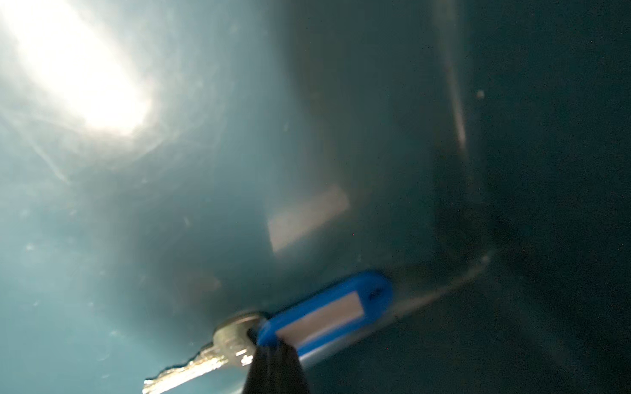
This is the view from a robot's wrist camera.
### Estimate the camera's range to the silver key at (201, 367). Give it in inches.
3.8 inches

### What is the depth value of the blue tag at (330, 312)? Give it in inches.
3.8 inches

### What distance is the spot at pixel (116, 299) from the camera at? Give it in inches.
2.9 inches

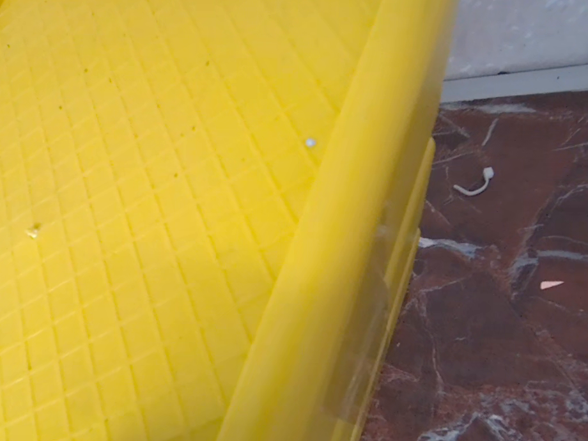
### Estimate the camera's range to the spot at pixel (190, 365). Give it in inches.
3.9 inches

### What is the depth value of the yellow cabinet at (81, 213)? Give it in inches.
5.0 inches

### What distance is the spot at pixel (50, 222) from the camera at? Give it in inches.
5.1 inches

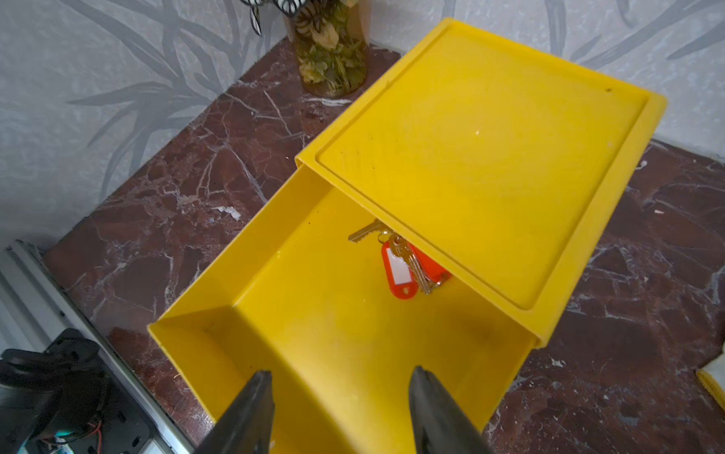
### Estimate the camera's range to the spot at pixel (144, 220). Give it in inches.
17.4 inches

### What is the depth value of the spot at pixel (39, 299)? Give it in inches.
15.3 inches

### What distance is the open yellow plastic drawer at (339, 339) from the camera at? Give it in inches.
8.8 inches

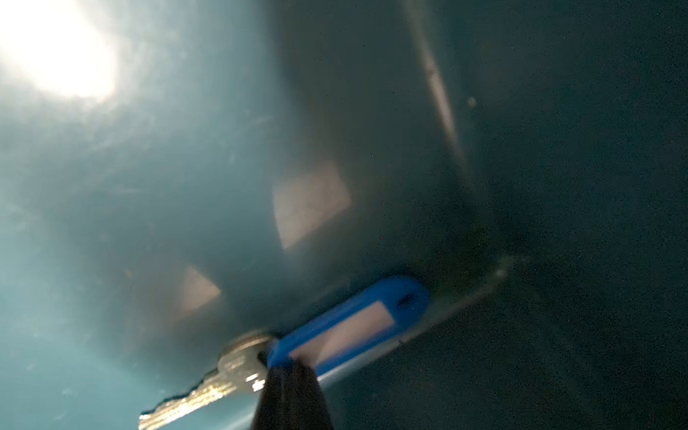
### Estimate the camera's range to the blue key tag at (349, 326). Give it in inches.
3.8 inches

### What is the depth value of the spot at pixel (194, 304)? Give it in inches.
3.1 inches

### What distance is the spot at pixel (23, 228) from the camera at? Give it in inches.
2.0 inches

